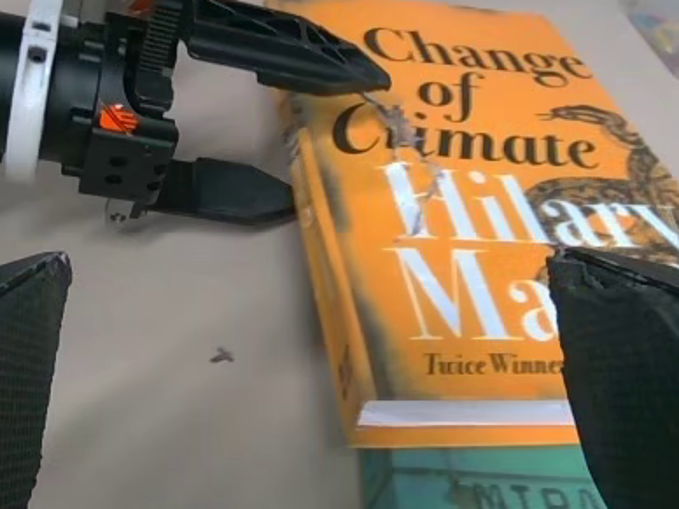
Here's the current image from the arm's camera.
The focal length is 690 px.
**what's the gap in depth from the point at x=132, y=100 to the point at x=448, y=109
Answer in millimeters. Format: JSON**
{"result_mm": 79}

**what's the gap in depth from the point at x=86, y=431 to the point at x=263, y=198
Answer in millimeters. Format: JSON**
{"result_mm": 80}

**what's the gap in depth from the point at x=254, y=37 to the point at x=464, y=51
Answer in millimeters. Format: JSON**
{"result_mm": 112}

